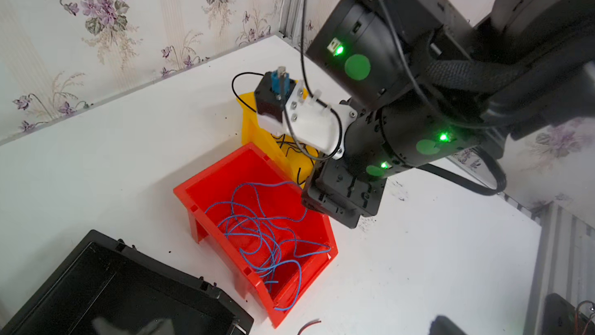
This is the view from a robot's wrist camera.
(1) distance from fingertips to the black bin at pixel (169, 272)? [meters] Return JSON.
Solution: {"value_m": 0.214}
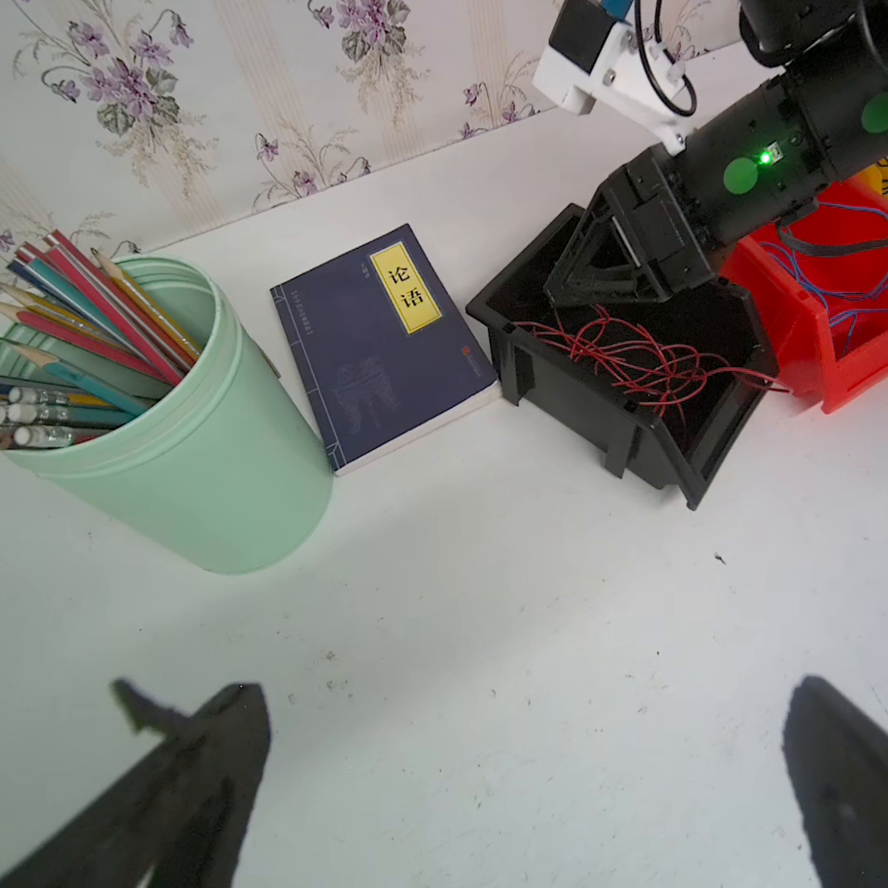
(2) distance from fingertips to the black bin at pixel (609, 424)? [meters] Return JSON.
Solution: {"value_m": 0.241}
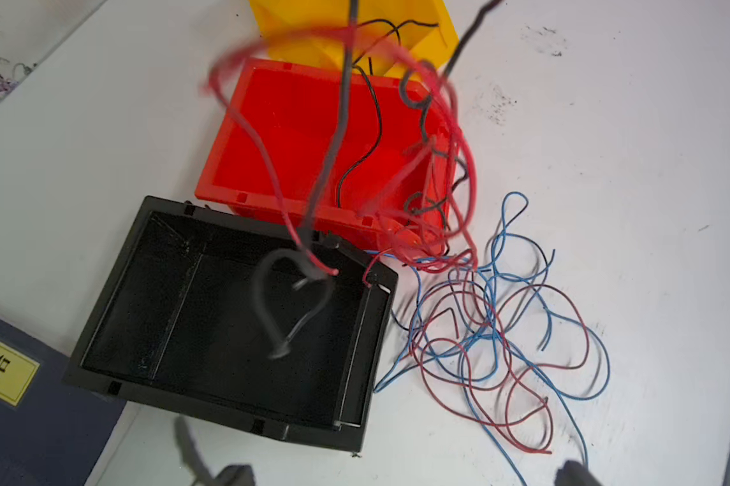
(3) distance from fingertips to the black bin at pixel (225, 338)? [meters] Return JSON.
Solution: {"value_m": 0.278}
